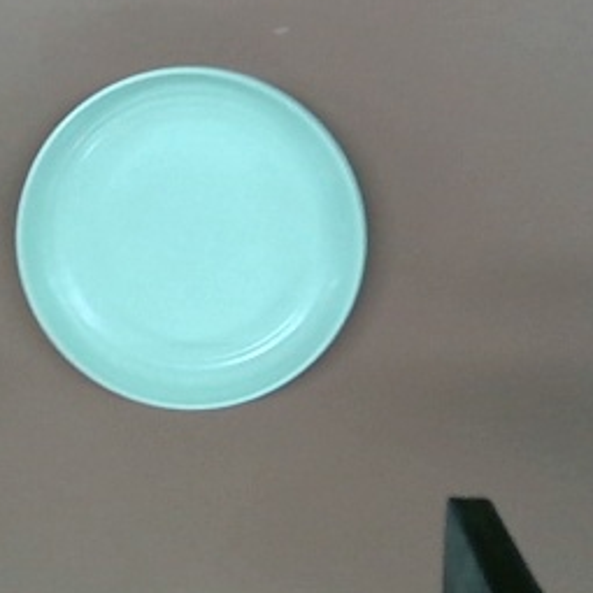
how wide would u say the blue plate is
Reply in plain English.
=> Somewhere near 20.0cm.
